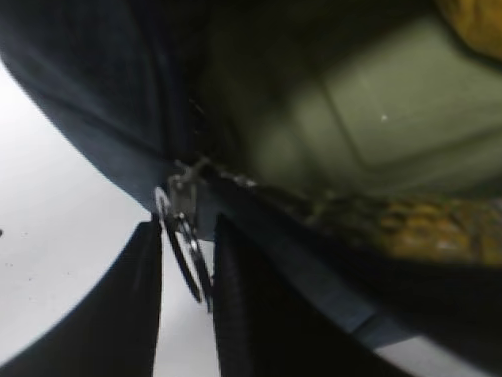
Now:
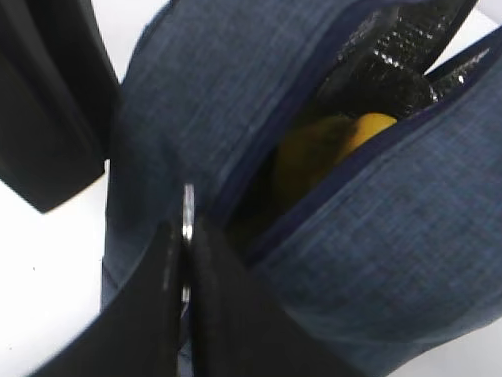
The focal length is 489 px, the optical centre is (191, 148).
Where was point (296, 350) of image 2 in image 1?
on the gripper
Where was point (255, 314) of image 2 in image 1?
on the gripper
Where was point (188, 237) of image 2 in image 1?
on the gripper
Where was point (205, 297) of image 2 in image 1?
on the gripper
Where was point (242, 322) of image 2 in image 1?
on the gripper
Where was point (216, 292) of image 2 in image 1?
on the gripper
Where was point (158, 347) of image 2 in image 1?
on the gripper
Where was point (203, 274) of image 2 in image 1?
on the gripper
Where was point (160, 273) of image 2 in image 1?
on the gripper
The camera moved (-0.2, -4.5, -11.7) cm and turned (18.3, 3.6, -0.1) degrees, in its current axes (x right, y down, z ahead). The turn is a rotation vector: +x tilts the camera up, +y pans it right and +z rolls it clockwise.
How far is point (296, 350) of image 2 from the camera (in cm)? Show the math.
Same point in image 1: it moves with the camera, so can't triangulate
Depth ≈ 6.8 cm
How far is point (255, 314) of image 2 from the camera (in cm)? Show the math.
Same point in image 1: it moves with the camera, so can't triangulate
Depth ≈ 7.8 cm
